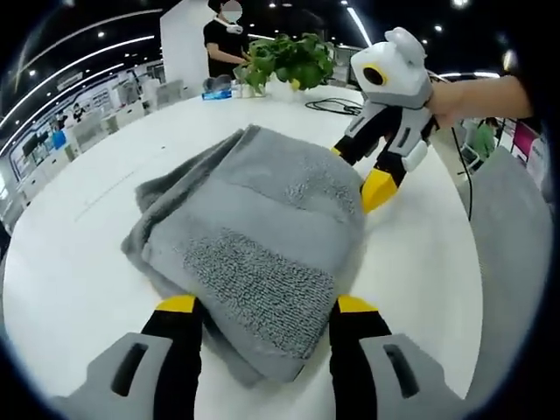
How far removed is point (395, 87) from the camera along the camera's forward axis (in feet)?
0.39

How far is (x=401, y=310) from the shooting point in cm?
11.0

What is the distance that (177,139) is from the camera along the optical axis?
352 mm

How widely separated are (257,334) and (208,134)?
0.39m

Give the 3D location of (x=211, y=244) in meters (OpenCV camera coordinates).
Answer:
(-0.040, 0.020, 0.110)

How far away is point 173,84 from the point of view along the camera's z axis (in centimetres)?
187.3

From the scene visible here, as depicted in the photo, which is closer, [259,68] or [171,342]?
[171,342]

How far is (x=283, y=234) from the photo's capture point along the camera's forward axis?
11.7cm

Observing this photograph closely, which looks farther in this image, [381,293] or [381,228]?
[381,228]

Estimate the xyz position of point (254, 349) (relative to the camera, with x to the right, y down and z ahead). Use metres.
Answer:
(-0.011, 0.071, 0.077)

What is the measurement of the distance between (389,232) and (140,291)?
250mm

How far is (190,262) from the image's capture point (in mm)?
103

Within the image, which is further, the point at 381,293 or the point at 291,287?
the point at 381,293

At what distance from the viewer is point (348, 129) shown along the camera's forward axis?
201 mm

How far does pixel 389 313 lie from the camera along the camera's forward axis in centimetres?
11.0

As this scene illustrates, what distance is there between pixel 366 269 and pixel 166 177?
0.21 metres

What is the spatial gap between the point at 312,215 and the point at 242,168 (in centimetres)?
7.9

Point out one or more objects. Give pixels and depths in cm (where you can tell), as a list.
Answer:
- potted green plant (289, 61): 48.2 cm
- white table (79, 262)
- person (223, 39)
- black cable (337, 107)
